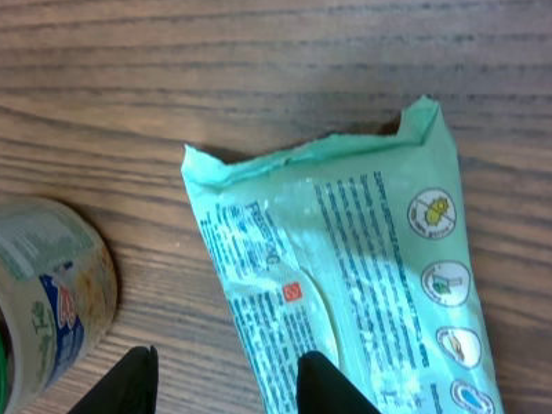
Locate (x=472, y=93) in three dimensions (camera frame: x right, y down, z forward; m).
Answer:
(0.057, -0.033, 0.137)

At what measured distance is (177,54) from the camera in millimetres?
149

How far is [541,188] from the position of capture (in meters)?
0.139

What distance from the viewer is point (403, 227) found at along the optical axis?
0.122 m

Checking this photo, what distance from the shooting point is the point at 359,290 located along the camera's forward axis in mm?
129

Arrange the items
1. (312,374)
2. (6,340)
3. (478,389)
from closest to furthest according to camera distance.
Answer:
1. (312,374)
2. (6,340)
3. (478,389)

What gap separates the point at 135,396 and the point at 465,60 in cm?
12.5

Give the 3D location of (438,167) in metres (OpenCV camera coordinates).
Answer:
(0.041, -0.010, 0.120)

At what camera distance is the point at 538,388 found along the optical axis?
149 mm

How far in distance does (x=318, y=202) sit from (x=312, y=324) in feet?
0.126

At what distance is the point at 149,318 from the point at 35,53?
0.357 ft

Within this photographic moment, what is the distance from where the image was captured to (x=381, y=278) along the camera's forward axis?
12.6 centimetres

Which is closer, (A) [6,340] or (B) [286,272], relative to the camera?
(A) [6,340]

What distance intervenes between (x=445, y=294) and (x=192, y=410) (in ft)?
0.354

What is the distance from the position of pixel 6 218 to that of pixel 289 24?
10.8 centimetres

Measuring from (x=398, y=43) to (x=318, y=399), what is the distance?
0.107m

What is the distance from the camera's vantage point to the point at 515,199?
0.462 ft

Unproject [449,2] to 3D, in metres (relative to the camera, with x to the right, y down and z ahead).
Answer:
(0.050, -0.059, 0.134)

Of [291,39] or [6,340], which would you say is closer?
[6,340]

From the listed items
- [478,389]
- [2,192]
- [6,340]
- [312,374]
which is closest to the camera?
[312,374]

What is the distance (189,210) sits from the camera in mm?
158

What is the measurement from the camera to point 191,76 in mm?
150

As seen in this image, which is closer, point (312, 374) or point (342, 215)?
point (312, 374)
